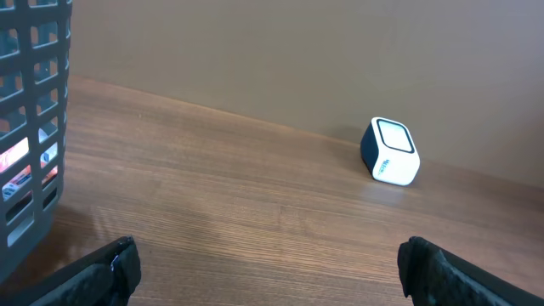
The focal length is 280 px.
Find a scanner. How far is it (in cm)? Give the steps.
Pixel: (391, 152)
Endpoints: (361, 144), (420, 160)
Apparent size = sqrt((420 - 361)**2 + (160 - 144)**2) = 61 px
Real size ~ 12.0 cm
Distance from the camera = focal length * real size / apparent size = 280 * 12.0 / 61 = 55.1 cm
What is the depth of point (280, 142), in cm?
55.7
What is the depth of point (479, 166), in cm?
71.7
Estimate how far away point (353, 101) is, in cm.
61.4
